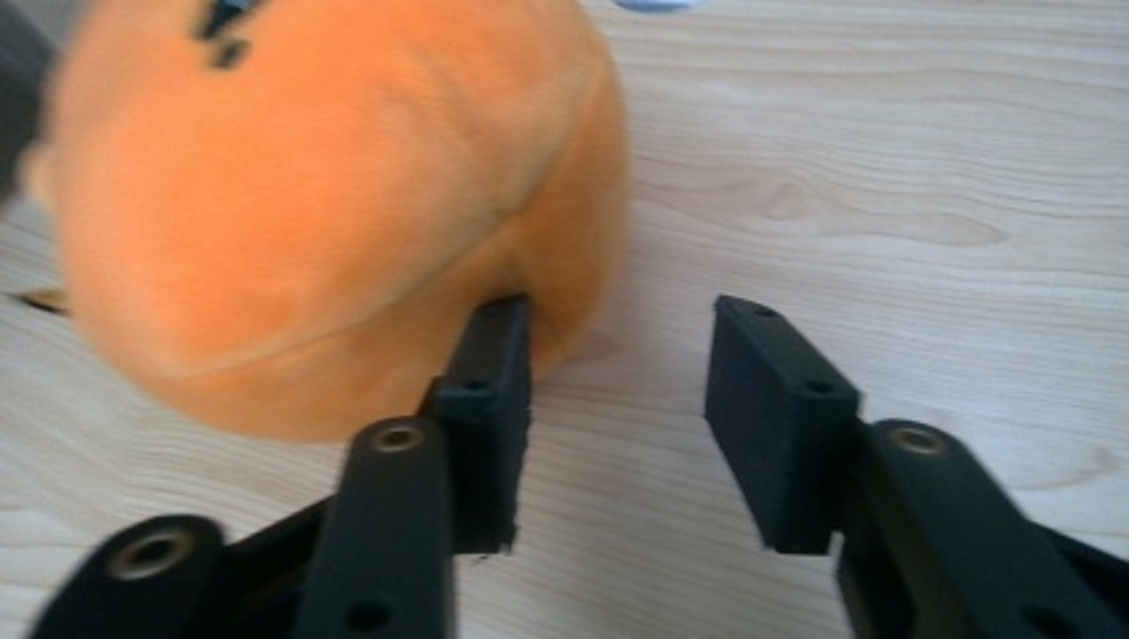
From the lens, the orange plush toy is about 9.9 centimeters away.
